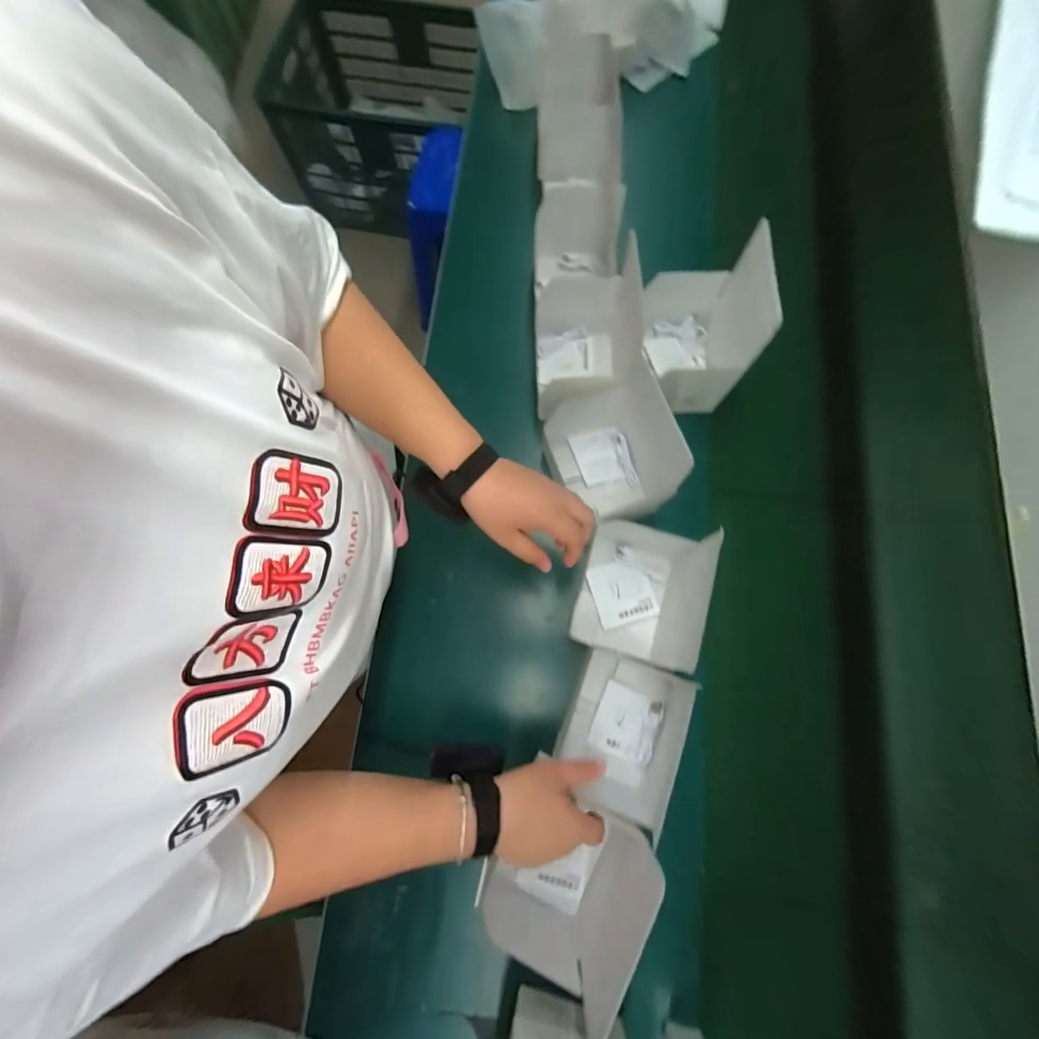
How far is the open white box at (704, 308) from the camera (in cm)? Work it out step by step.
Endpoints: (764, 218), (674, 413)
Physical size ≈ 28.8 cm
Apparent size = √((764 - 674)² + (413 - 218)²) = 215 px
Focal length ≈ 460 px
Distance from the camera = focal length × physical size / apparent size = 460 × 28.8 / 215 = 61.6 cm
